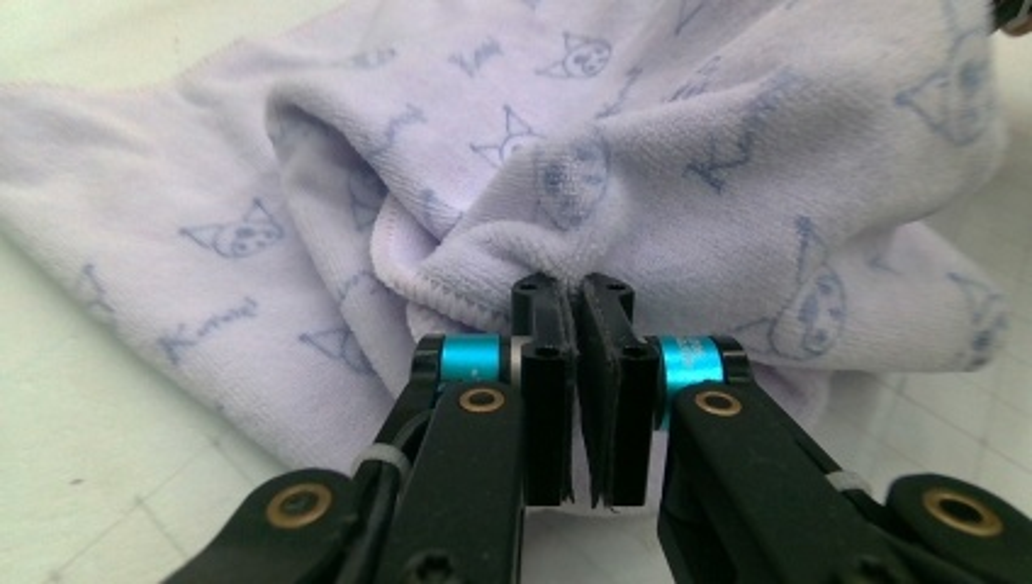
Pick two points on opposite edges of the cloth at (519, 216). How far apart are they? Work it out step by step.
Physical span ≈ 24.3 cm
Edges: (45, 267), (993, 166)
Span in pixels = √((993 - 45)² + (267 - 166)²) = 953 px
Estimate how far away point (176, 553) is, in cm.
12.2
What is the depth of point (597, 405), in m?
0.083
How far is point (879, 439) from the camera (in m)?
0.152
